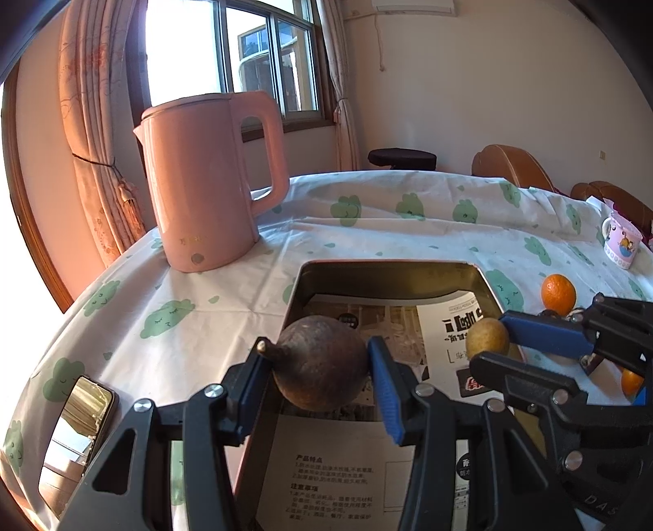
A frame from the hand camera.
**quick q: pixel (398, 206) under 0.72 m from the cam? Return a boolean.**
True

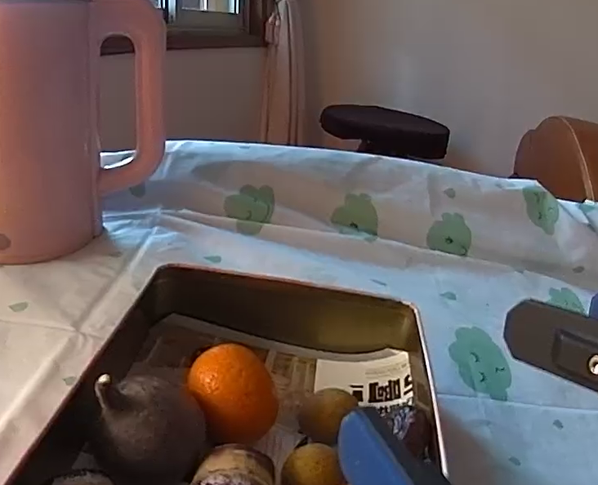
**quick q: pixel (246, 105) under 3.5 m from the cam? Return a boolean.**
True

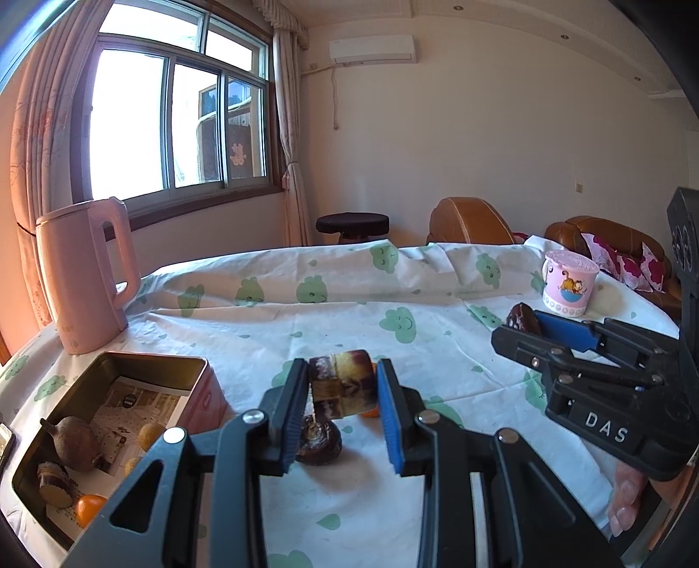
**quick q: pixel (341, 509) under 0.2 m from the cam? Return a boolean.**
True

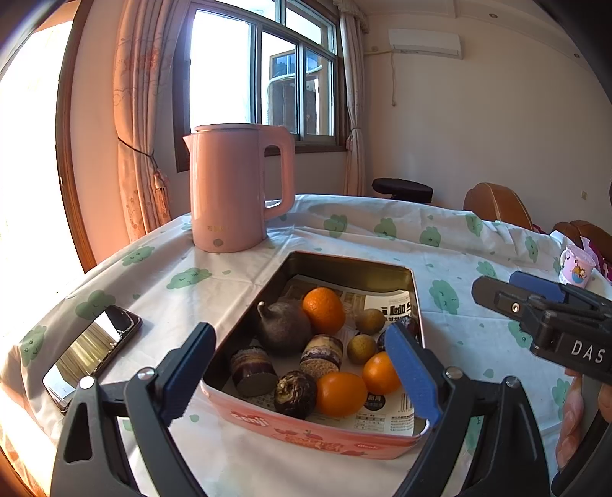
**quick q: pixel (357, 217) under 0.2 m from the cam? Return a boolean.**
False

